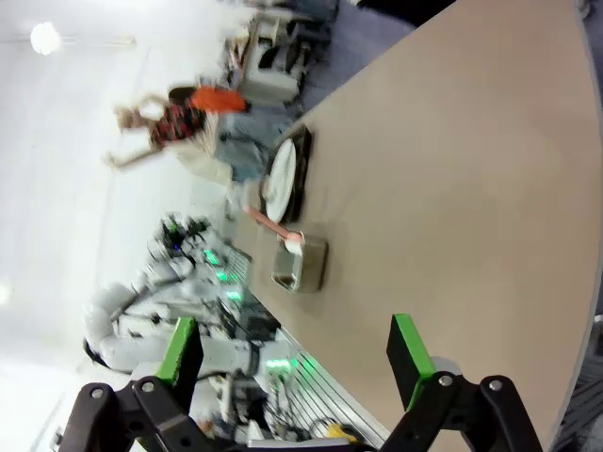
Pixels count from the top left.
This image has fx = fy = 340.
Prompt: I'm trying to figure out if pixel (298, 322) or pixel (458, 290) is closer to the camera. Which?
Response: Pixel (458, 290).

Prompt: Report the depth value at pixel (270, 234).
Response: Roughly 109.4 cm.

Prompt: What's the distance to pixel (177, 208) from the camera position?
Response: Roughly 459.5 cm.

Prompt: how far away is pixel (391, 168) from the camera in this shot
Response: Roughly 50.1 cm.

